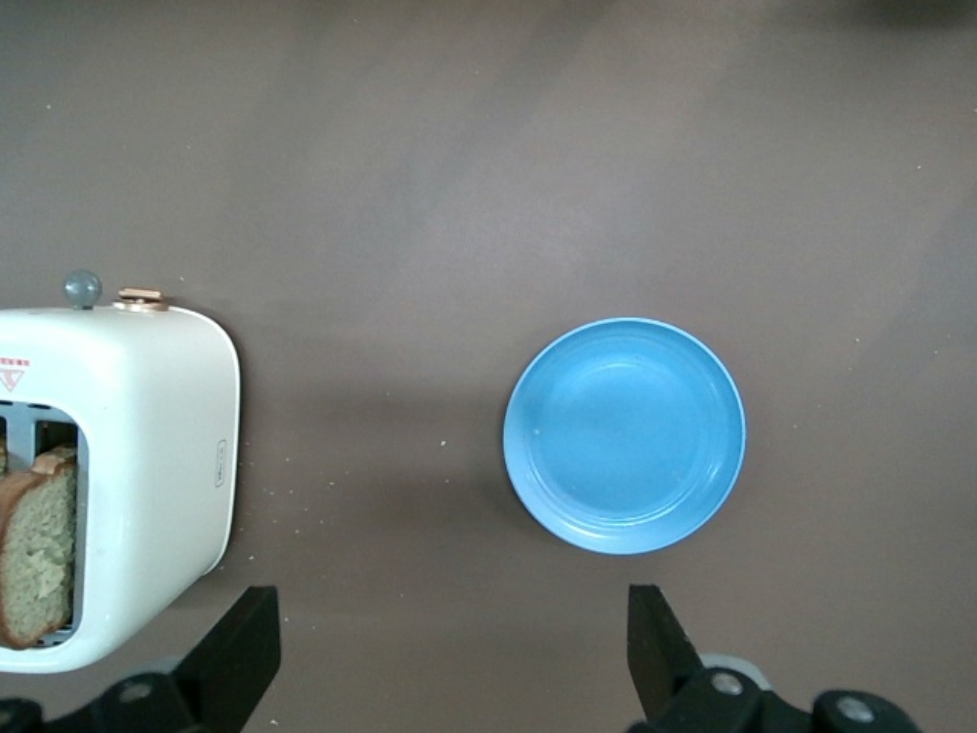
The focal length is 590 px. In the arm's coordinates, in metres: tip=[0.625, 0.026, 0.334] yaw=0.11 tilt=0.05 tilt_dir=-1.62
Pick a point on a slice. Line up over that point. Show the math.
Slice: pixel (38, 495)
Spot straight below the gripper: (485, 389)
Gap right in the picture ≈ -0.246 m
Gap up in the picture ≈ -0.026 m
Picture right, in the arm's axes = (cos(yaw), sin(yaw)) = (cos(0.11), sin(0.11)) = (0.994, 0.110)
Picture up, in the arm's axes = (-sin(yaw), cos(yaw)) = (-0.110, 0.994)
Move = gap right × picture right + gap up × picture up = -0.246 × (0.994, 0.110) + (-0.026) × (-0.110, 0.994) = (-0.242, -0.053) m
Target = tip + move = (0.625, 0.026) + (-0.242, -0.053) = (0.383, -0.027) m
Distance to move = √((-0.242)² + (-0.053)²) = 0.248 m
Lined up before moving (within 0.02 m)? 0.248 ≥ 0.02, so no
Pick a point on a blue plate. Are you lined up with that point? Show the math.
Blue plate: pixel (626, 431)
Spot straight below the gripper: (485, 389)
Gap right in the picture ≈ 0.120 m
Gap up in the picture ≈ -0.037 m
Picture right, in the arm's axes = (cos(yaw), sin(yaw)) = (cos(0.11), sin(0.11)) = (0.994, 0.110)
Picture up, in the arm's axes = (-sin(yaw), cos(yaw)) = (-0.110, 0.994)
Move = gap right × picture right + gap up × picture up = 0.120 × (0.994, 0.110) + (-0.037) × (-0.110, 0.994) = (0.123, -0.024) m
Target = tip + move = (0.625, 0.026) + (0.123, -0.024) = (0.748, 0.002) m
Distance to move = √(0.123² + (-0.024)²) = 0.125 m
Lined up (within 0.02 m)? 0.125 ≥ 0.02, so no
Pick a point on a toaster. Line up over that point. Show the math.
Toaster: pixel (130, 381)
Spot straight below the gripper: (485, 389)
Gap right in the picture ≈ -0.207 m
Gap up in the picture ≈ 0.034 m
Picture right, in the arm's axes = (cos(yaw), sin(yaw)) = (cos(0.11), sin(0.11)) = (0.994, 0.110)
Picture up, in the arm's axes = (-sin(yaw), cos(yaw)) = (-0.110, 0.994)
Move = gap right × picture right + gap up × picture up = -0.207 × (0.994, 0.110) + 0.034 × (-0.110, 0.994) = (-0.209, 0.011) m
Target = tip + move = (0.625, 0.026) + (-0.209, 0.011) = (0.416, 0.037) m
Distance to move = √((-0.209)² + 0.011²) = 0.209 m
Lined up before moving (within 0.02 m)? 0.209 ≥ 0.02, so no
